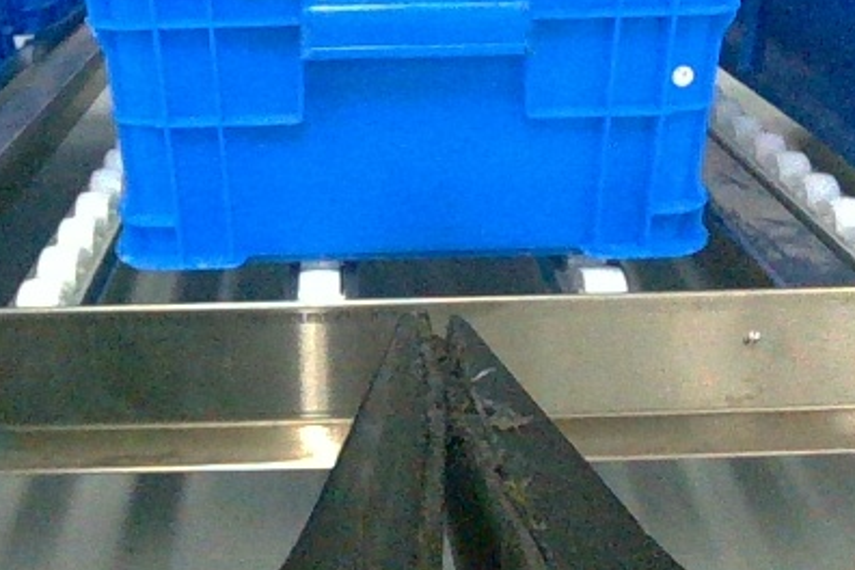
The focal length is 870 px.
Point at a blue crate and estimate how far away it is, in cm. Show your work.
Location: (409, 63)
Endpoints: (111, 74), (716, 57)
Span in the image = √((716 − 111)² + (74 − 57)²) = 605 px
Real span ≈ 28.9 cm
Distance = focal length × real span ÷ span in the image = 870 × 28.9 ÷ 605 = 41.6 cm
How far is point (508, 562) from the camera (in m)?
0.067
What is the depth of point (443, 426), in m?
0.080
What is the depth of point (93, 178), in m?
0.592
